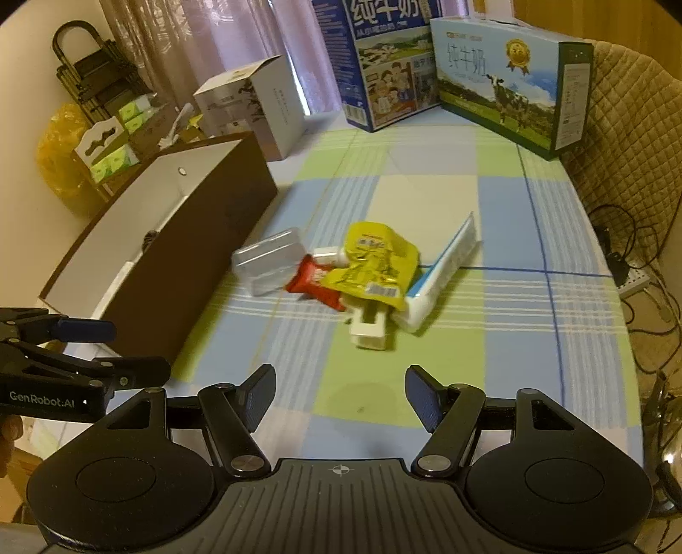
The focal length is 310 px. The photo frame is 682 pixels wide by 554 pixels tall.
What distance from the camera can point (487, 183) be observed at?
0.389m

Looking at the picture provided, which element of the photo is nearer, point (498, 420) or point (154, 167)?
point (498, 420)

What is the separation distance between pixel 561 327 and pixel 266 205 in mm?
423

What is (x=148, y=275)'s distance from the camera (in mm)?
285

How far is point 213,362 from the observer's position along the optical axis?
32.4cm

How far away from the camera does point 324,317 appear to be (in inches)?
12.94

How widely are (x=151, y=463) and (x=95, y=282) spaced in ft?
1.704

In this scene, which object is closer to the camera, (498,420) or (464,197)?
(498,420)

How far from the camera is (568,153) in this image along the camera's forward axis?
0.482 meters

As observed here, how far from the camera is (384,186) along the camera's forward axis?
43.2cm

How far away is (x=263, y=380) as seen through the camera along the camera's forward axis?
0.115 metres

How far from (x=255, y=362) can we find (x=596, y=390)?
0.334 m

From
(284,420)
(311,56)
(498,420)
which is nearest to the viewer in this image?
(498,420)

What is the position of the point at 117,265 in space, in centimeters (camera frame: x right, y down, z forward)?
(-38.8, -5.2, 45.2)

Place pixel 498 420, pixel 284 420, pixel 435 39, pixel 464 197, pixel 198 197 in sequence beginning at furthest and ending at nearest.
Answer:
pixel 435 39
pixel 464 197
pixel 198 197
pixel 284 420
pixel 498 420

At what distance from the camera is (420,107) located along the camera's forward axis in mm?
544

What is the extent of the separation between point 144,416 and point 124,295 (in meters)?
0.246

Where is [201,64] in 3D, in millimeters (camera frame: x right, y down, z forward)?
(-748, -1244, 1252)

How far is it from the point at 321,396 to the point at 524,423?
22.8cm

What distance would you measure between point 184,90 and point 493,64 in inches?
68.61

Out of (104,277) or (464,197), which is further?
(104,277)

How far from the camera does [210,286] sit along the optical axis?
37.9 centimetres

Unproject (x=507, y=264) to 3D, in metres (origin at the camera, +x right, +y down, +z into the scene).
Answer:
(0.181, -0.033, 0.311)
